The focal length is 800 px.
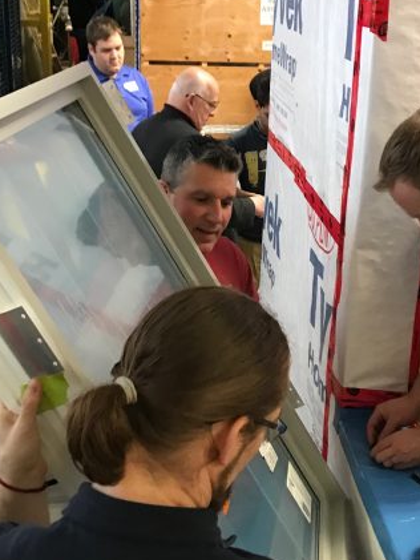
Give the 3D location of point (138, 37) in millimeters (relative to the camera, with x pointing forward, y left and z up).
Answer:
(6121, 544, 1854)

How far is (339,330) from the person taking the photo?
2.16 meters

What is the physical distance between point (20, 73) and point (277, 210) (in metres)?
5.93

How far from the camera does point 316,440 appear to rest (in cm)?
265

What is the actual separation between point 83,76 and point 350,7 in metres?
0.74

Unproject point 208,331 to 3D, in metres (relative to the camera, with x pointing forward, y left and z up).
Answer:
(1.04, 0.00, -0.07)

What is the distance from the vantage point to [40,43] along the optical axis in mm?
9324

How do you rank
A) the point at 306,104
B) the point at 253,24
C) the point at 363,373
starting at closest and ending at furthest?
the point at 363,373
the point at 306,104
the point at 253,24

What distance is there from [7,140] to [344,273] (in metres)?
0.97

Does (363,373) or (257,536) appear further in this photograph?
(363,373)

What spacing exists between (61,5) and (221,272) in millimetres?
10930

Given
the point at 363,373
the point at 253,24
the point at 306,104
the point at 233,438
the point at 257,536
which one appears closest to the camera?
the point at 233,438

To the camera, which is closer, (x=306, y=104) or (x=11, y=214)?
(x=11, y=214)

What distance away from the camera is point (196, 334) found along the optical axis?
1.04 m

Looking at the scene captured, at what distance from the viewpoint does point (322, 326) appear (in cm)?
243

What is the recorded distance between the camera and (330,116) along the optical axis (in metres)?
2.28

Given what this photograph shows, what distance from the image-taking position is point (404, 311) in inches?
82.0

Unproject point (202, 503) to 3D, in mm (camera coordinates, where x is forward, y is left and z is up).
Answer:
(1065, 9, -293)

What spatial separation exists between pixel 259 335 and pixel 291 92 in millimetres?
1944

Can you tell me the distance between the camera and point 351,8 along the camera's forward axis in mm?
2020

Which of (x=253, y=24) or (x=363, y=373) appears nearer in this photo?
(x=363, y=373)

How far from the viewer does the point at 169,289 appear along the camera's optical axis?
74.2 inches

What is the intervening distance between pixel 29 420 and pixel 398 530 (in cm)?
100
